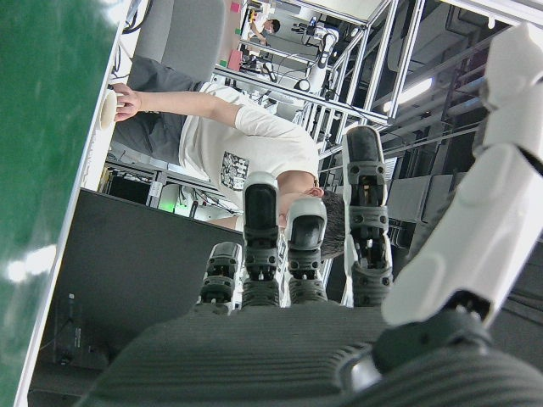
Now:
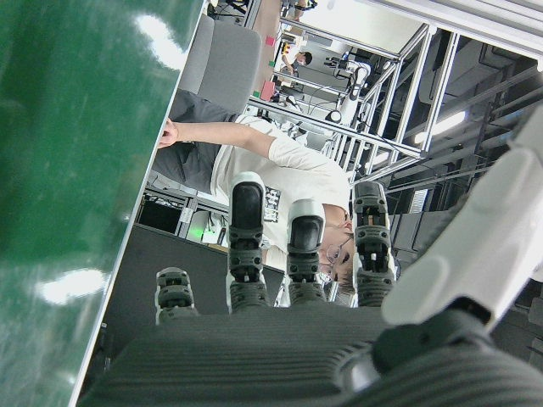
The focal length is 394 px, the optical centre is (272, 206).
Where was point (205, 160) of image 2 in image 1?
[172, 131]
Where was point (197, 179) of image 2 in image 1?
[164, 150]
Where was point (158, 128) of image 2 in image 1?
[101, 79]
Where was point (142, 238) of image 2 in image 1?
[104, 207]
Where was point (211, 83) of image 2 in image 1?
[175, 51]
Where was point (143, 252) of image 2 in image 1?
[107, 220]
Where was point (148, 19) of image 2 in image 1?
out of view
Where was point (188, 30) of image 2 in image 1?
out of view
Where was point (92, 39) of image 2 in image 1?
out of view
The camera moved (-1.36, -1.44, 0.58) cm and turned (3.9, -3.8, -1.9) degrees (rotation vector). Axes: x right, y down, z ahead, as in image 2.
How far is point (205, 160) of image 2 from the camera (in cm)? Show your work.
Match in image 1: (172, 131)
Lens distortion: small
With the camera's turn undone = (172, 131) rotated by (-3.9, 3.8, 1.9) degrees = (202, 157)
Parallax in x = 202 - 205 = -3 px, too small to triangulate
Depth ≈ 151.6 cm
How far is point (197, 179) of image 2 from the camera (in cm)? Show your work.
Match in image 1: (164, 150)
Lens distortion: small
With the camera's turn undone = (164, 150) rotated by (-3.9, 3.8, 1.9) degrees = (194, 175)
Parallax in y = 175 - 179 = -4 px, too small to triangulate
Depth ≈ 155.3 cm
